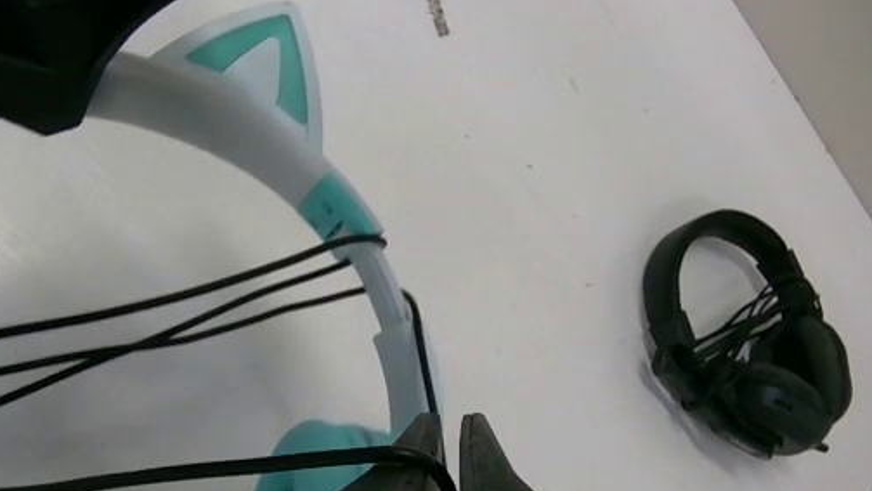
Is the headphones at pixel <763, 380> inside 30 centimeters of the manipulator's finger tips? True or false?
false

